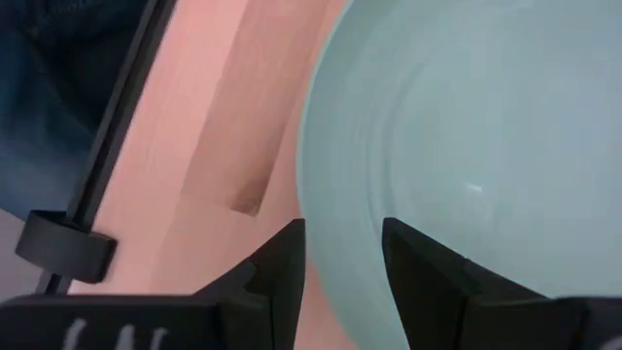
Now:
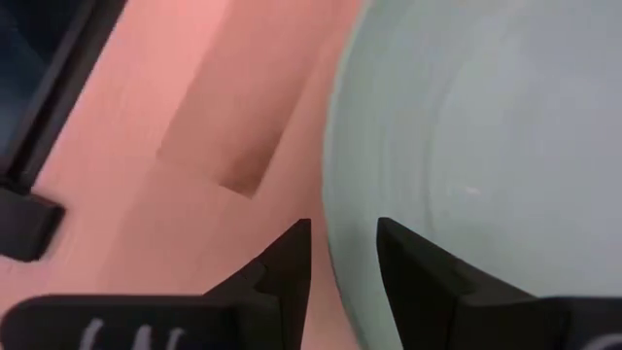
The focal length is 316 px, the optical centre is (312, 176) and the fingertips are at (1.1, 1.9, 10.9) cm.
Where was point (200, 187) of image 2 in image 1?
[215, 212]
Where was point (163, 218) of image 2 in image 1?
[190, 240]
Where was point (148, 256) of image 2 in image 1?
[181, 272]
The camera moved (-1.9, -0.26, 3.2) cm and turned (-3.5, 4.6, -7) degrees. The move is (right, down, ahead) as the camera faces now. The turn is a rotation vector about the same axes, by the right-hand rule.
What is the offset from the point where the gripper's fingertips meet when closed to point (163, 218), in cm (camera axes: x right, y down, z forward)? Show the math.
Same point in image 1: (190, 240)
Lens distortion: small
Without the rotation = (190, 240) rotated by (3.5, -4.6, 7) degrees = (155, 205)
Disparity in y = 205 - 218 = -13 px
Pixels from centre = 205 - 176 = 29 px
Depth = (focal length * move down - pixels from centre * move ahead) / disparity = (316 * (-0.26) - 29 * 3.2) / (-13) = (-82.16 - 92.8) / (-13) = -174.96 / (-13) = 13.5 cm
Right of the camera = (x - centre x) * depth / focal length = (163 - 312) * 13.5 / 316 = -6.4 cm
Down from the camera = (y - centre y) * depth / focal length = (218 - 176) * 13.5 / 316 = 1.8 cm
From the fingertips = (right, down, depth) - fingertips = (-6.4, 1.8, 13.5) - (1.1, 1.9, 10.9) = (-7.5, -0.1, 2.6) cm
Between the fingers? no
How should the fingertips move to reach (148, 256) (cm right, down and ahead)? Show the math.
Same point in image 1: (181, 272)
Lens distortion: small
Without the rotation = (181, 272) rotated by (3.5, -4.6, 7) degrees = (143, 236)
Disparity in y = 236 - 256 = -20 px
Pixels from centre = 236 - 176 = 60 px
Depth = (focal length * move down - pixels from centre * move ahead) / disparity = (316 * (-0.26) - 60 * 3.2) / (-20) = (-82.16 - 192) / (-20) = -274.16 / (-20) = 13.7 cm
Right of the camera = (x - centre x) * depth / focal length = (148 - 312) * 13.7 / 316 = -7.1 cm
Down from the camera = (y - centre y) * depth / focal length = (256 - 176) * 13.7 / 316 = 3.5 cm
From the fingertips = (right, down, depth) - fingertips = (-7.1, 3.5, 13.7) - (1.1, 1.9, 10.9) = (-8.2, 1.6, 2.8) cm
Between the fingers? no
